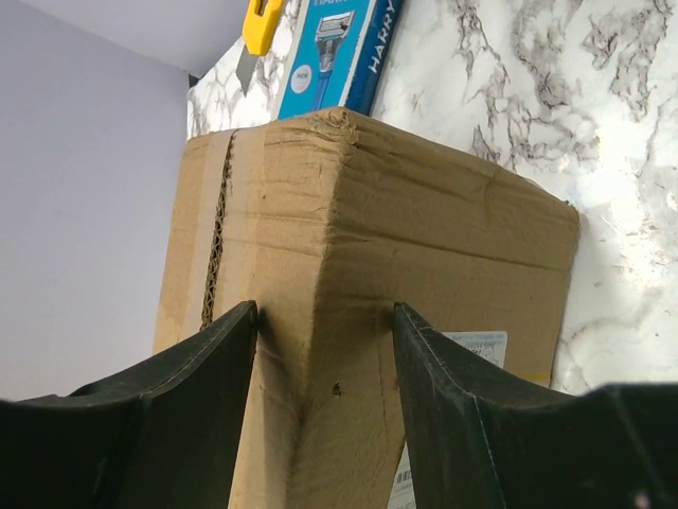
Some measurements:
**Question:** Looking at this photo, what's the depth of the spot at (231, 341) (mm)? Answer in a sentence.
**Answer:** Its depth is about 114mm.

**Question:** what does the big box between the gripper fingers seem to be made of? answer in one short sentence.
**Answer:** it seems to be made of cardboard.

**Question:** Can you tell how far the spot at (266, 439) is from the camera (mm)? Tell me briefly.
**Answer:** Around 137mm.

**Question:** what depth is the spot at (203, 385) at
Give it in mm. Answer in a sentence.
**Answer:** It's roughly 91mm from the lens.

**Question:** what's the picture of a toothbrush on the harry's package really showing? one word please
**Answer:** razor

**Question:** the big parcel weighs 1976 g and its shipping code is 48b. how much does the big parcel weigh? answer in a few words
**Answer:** 1976 g

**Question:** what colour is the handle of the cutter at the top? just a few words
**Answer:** yellow and black

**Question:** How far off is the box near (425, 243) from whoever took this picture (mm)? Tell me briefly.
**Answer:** 150mm or so.

